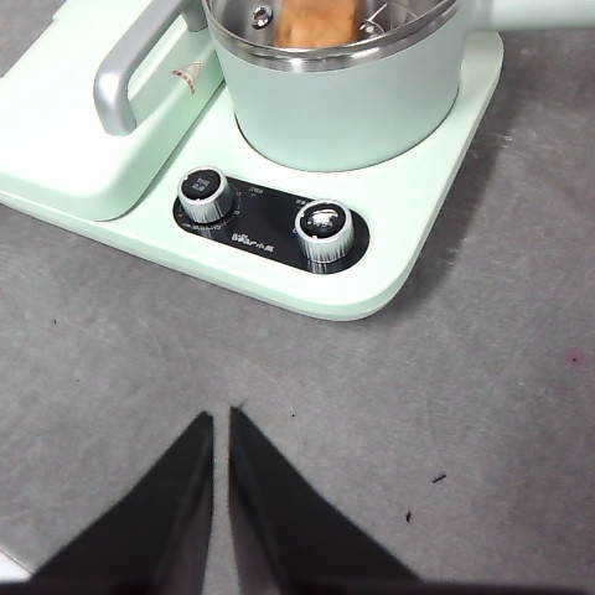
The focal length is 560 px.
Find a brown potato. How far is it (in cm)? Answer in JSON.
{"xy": [309, 24], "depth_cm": 32.5}
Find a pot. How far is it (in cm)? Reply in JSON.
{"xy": [339, 108], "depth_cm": 32.0}
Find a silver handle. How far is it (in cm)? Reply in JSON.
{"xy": [110, 87], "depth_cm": 36.2}
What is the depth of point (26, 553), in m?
0.343
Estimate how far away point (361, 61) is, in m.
0.295
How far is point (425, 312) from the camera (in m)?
0.361
